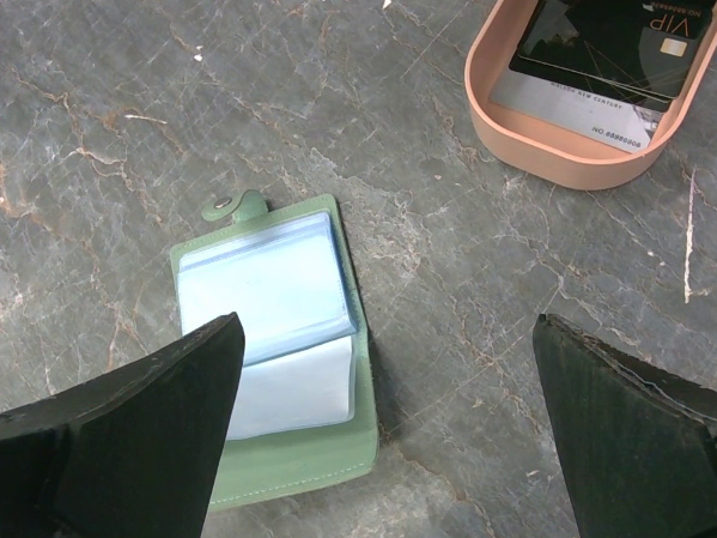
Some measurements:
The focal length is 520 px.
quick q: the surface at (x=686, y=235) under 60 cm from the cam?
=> Yes
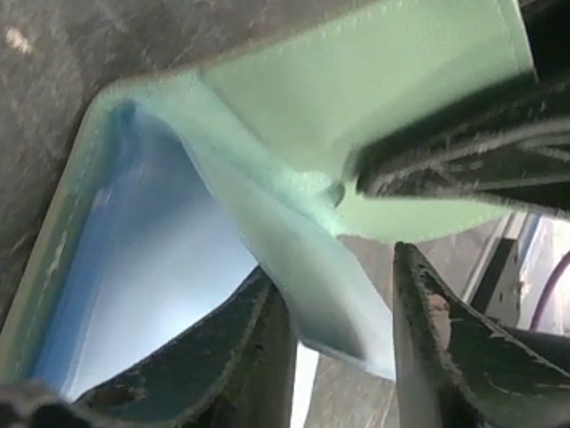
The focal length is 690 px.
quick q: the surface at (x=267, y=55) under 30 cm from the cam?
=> Yes
